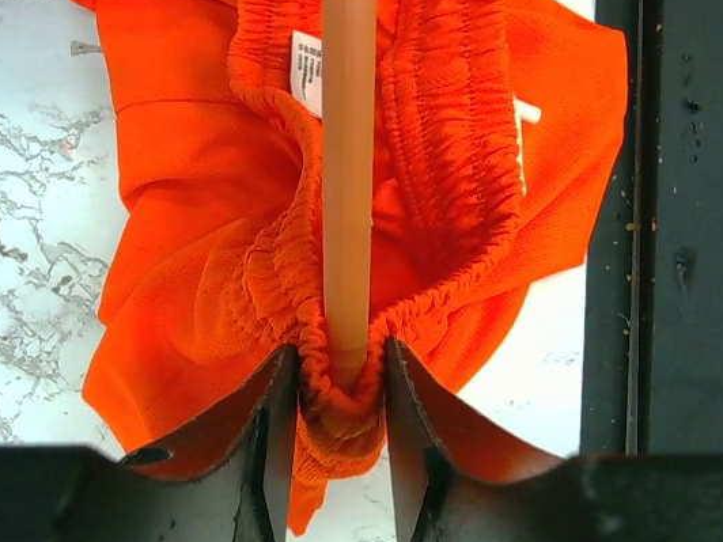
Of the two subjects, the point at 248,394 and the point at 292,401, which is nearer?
the point at 248,394

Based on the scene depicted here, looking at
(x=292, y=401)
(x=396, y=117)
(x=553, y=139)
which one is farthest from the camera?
(x=553, y=139)

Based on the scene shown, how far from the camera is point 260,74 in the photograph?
0.204 meters

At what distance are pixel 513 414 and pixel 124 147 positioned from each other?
0.219m

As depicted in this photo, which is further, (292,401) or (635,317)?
(635,317)

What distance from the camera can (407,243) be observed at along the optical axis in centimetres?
21.6

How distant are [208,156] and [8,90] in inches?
5.00

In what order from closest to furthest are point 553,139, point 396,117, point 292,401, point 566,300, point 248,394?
point 248,394
point 292,401
point 396,117
point 553,139
point 566,300

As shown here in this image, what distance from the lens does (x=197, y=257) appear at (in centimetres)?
20.0

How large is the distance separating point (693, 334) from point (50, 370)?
315mm

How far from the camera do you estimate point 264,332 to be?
163 mm

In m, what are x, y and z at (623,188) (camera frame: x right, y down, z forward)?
(0.124, -0.039, 0.256)

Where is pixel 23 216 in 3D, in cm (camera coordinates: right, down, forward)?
(-17.3, -2.8, 26.7)

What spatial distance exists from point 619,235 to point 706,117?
6.4 centimetres

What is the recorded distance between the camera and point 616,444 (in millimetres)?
258

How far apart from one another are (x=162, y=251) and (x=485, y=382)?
0.162 metres

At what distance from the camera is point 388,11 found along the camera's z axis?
0.712ft

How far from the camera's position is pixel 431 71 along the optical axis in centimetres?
20.1

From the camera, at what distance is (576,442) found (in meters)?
0.254

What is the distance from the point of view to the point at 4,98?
0.875 feet

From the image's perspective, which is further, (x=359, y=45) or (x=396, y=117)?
(x=396, y=117)

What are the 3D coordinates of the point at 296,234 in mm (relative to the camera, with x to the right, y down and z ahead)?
(-19, -11, 157)
